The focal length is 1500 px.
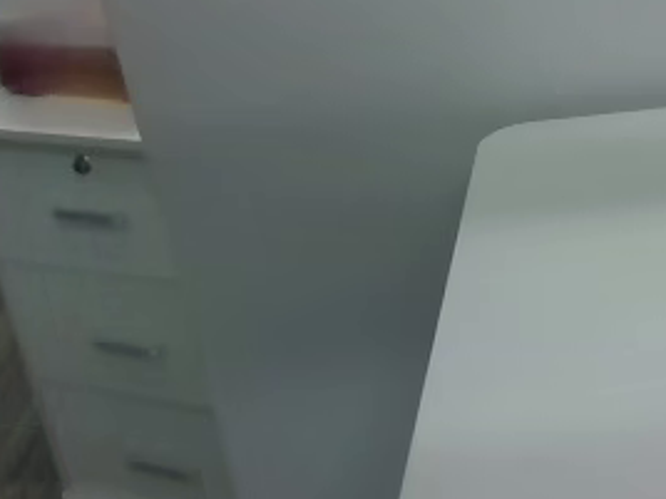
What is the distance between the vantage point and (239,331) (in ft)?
3.215

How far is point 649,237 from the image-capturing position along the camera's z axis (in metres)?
0.699

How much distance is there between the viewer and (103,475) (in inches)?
74.63

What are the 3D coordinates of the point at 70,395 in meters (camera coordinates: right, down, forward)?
(-0.311, 0.174, 1.854)

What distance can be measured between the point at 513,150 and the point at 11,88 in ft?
3.486

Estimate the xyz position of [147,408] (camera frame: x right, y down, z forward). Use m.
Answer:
(-0.214, 0.184, 1.803)

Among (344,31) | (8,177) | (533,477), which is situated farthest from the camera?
(8,177)

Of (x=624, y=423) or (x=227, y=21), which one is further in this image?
(x=227, y=21)

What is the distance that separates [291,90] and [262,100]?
0.78 inches

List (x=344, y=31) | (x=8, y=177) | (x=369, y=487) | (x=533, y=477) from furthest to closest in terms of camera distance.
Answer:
(x=8, y=177) > (x=369, y=487) > (x=344, y=31) > (x=533, y=477)

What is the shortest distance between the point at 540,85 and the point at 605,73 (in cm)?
3.8

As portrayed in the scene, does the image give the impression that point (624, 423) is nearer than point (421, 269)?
Yes

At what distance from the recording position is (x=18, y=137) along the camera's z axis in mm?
1680

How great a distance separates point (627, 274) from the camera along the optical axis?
26.45 inches

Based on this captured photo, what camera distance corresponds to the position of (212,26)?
88.2 cm

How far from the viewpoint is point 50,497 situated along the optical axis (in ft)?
6.681

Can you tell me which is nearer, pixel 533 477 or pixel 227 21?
pixel 533 477

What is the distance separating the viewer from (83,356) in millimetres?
1809

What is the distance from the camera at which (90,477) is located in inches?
75.15

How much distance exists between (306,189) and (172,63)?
111 mm

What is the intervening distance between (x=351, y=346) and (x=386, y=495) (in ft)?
0.376

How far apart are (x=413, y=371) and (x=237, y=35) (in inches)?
9.62

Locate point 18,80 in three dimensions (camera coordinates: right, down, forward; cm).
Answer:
(-35.7, -19.4, 174.9)
